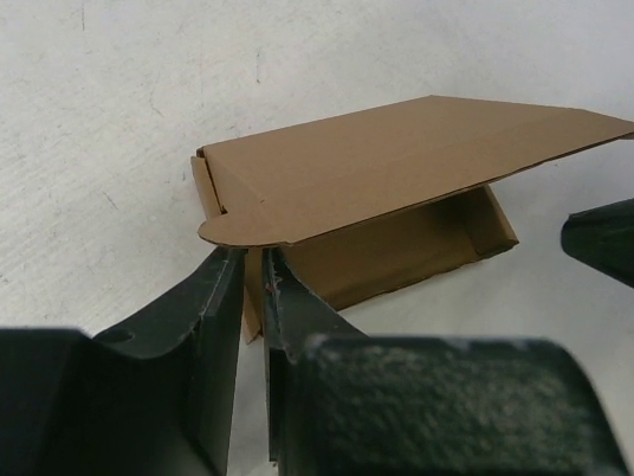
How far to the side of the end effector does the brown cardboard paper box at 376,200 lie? right by 3.4 cm
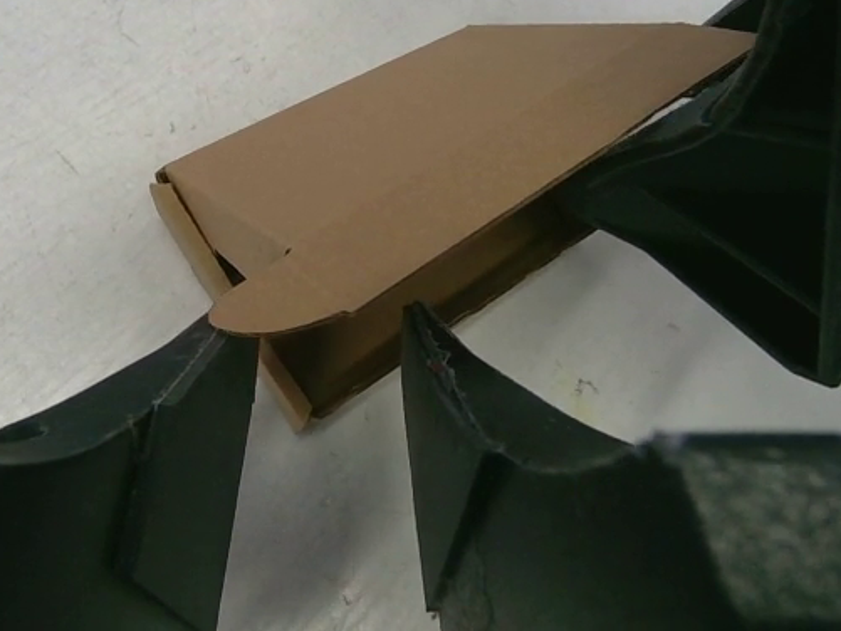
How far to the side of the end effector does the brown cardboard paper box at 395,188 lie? right by 1.5 cm
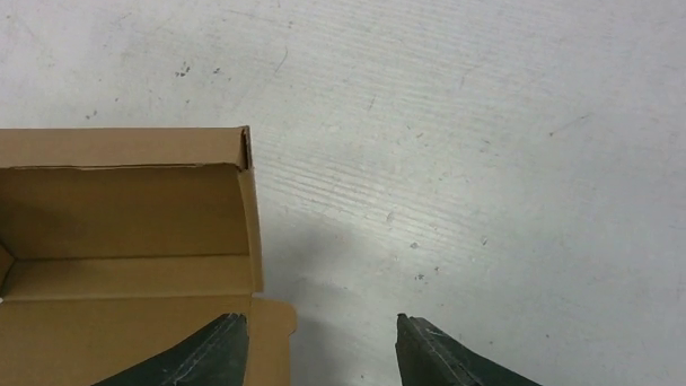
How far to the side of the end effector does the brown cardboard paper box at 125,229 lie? left by 8.9 cm
